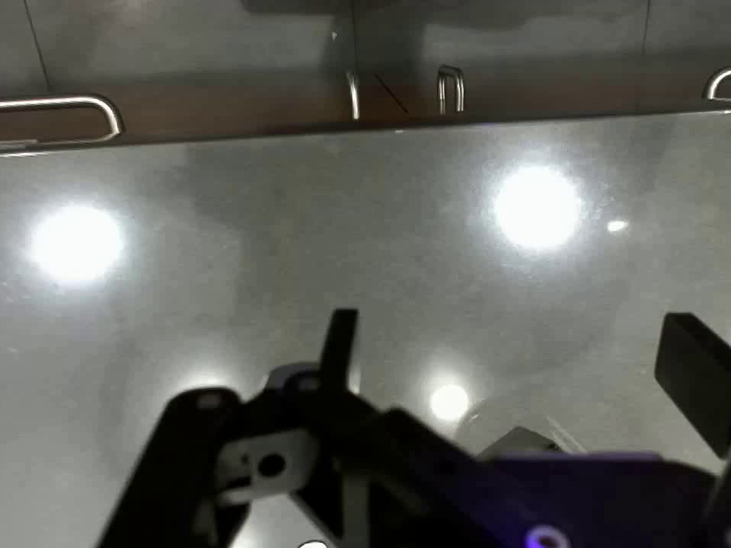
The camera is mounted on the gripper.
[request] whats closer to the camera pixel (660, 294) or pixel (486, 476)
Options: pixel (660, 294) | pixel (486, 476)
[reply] pixel (486, 476)
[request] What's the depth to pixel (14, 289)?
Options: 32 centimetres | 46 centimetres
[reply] 32 centimetres
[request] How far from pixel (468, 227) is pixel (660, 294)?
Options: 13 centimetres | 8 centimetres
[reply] 13 centimetres
